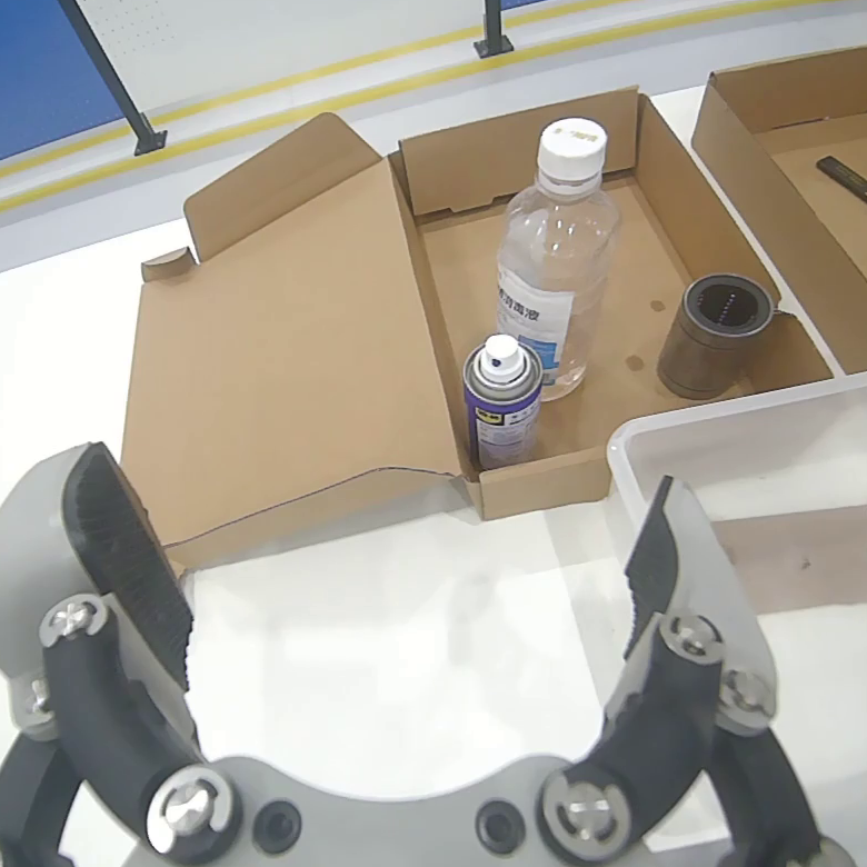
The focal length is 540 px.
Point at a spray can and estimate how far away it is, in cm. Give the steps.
Position in the image: (500, 372)
Edges: (466, 401), (539, 401)
Span in the image = 539 - 466 = 73 px
Physical span ≈ 4.1 cm
Distance = focal length × physical span / span in the image = 540 × 4.1 / 73 = 30.3 cm
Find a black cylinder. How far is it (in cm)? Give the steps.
Position in the image: (723, 316)
Edges: (676, 393), (744, 278)
Span in the image = √((744 - 676)² + (393 - 278)²) = 134 px
Physical span ≈ 8.1 cm
Distance = focal length × physical span / span in the image = 540 × 8.1 / 134 = 32.6 cm
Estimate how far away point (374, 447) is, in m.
0.332
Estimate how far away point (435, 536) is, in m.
0.358
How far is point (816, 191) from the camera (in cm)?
42.9
